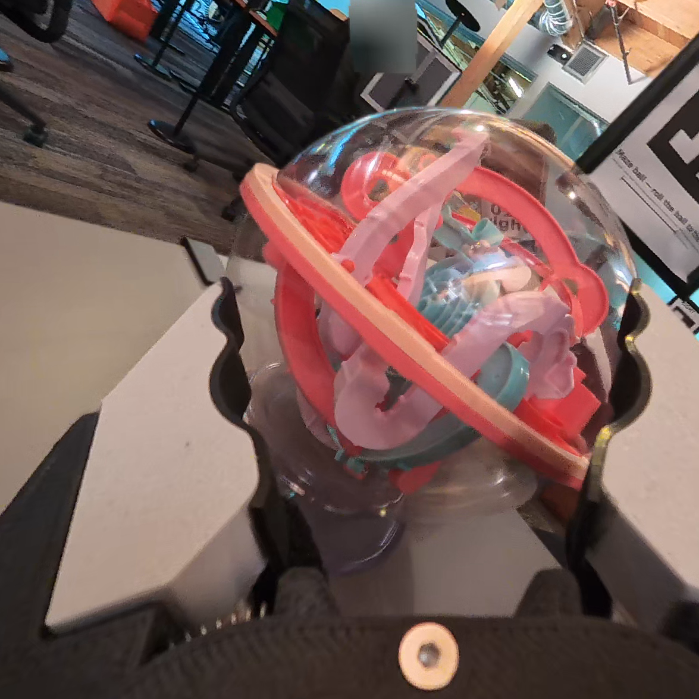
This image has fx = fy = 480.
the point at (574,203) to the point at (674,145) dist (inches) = 20
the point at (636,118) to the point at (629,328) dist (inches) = 20
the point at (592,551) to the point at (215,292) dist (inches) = 4
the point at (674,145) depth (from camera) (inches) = 19
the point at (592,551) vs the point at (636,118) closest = point at (592,551)
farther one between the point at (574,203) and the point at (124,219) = point at (124,219)
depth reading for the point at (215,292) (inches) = 5
